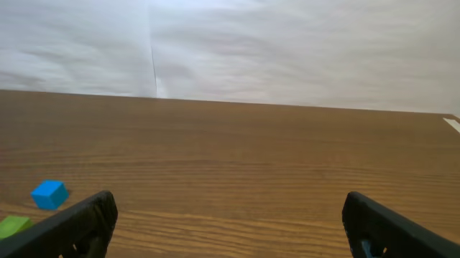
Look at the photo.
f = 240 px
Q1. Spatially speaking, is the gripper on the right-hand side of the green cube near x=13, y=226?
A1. yes

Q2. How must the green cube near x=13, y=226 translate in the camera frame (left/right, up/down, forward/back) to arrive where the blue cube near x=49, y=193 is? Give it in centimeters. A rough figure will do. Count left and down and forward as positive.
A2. +0, -2, +5

